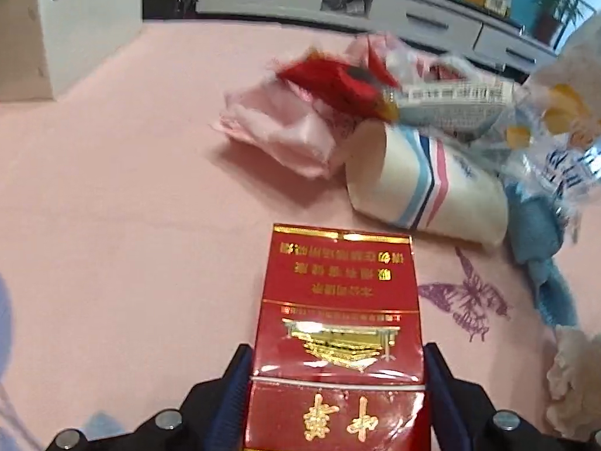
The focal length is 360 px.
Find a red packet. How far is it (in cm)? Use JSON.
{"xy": [338, 364], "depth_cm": 10.8}
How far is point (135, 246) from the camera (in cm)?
16.3
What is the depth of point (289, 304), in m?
0.119
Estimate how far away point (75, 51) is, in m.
0.228
